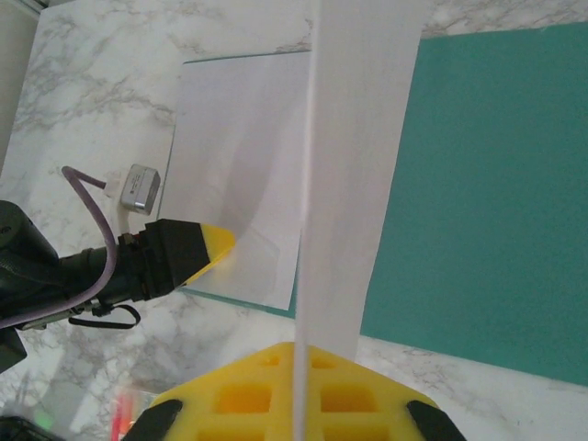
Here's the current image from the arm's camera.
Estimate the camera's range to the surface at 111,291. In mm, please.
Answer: 311 mm
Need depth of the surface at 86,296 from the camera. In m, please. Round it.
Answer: 0.30 m
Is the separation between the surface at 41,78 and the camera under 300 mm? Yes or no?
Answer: no
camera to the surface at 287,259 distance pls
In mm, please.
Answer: 394 mm
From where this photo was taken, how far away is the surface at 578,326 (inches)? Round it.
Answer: 11 in
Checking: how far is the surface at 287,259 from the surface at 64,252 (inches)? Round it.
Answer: 15 in
